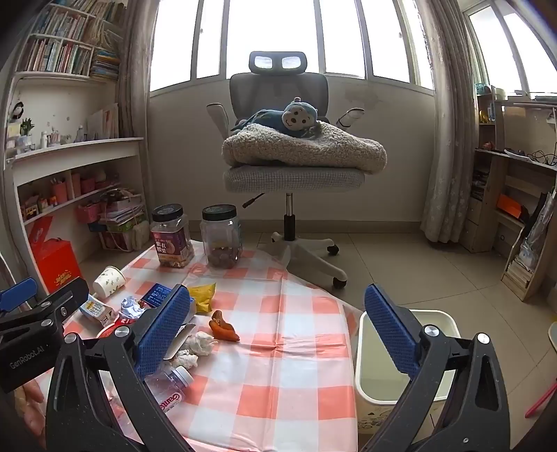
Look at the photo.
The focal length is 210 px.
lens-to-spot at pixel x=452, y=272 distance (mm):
911
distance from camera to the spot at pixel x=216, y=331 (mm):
351
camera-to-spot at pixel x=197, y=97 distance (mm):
1216
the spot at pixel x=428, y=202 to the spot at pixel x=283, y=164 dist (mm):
1171
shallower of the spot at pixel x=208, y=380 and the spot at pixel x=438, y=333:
spot at pixel x=438, y=333
